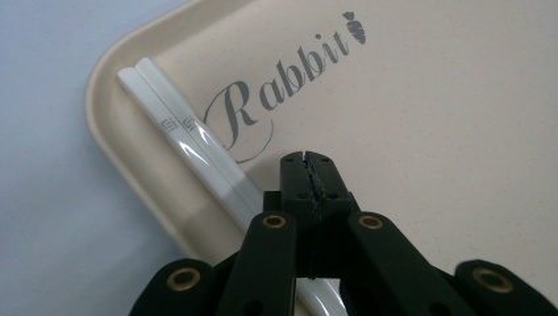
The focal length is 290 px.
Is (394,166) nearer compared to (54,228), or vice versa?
(54,228)

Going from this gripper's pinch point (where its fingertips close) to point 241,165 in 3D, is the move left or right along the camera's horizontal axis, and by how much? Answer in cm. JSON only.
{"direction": "left", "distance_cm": 2.5}

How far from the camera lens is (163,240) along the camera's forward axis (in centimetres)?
10.8

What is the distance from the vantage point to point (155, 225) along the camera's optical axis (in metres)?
0.109

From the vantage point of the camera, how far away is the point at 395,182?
127 mm

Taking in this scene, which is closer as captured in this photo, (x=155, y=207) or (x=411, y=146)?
(x=155, y=207)

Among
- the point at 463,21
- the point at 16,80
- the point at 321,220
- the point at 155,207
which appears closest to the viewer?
the point at 321,220

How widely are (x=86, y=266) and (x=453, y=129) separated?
168mm

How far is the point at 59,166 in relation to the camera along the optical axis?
11.1cm

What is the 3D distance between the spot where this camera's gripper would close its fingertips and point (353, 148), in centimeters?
3.1

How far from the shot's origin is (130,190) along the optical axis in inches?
4.41

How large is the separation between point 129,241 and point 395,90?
0.136 metres

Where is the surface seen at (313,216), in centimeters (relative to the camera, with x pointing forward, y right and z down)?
(7.6, 0.9, 1.5)

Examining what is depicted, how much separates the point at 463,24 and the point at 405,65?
2.03 inches

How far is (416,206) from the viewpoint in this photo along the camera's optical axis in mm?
125

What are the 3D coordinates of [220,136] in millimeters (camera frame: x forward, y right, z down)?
(123, -25, -9)

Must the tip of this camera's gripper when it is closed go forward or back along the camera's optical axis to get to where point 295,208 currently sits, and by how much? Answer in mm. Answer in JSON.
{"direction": "back", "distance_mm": 38}

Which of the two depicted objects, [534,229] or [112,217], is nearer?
[112,217]

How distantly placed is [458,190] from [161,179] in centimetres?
13.0

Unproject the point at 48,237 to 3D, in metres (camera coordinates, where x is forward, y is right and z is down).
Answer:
(0.104, -0.085, 0.029)

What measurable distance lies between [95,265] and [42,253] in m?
0.019

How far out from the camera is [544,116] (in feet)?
0.492

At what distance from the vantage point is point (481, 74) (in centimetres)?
15.3

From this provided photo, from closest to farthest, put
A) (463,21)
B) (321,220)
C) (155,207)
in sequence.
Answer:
(321,220)
(155,207)
(463,21)

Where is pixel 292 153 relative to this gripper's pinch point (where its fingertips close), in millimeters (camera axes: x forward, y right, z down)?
(8, -4, -10)

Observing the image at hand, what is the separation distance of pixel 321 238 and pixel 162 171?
71 mm

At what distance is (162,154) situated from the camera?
4.59 inches
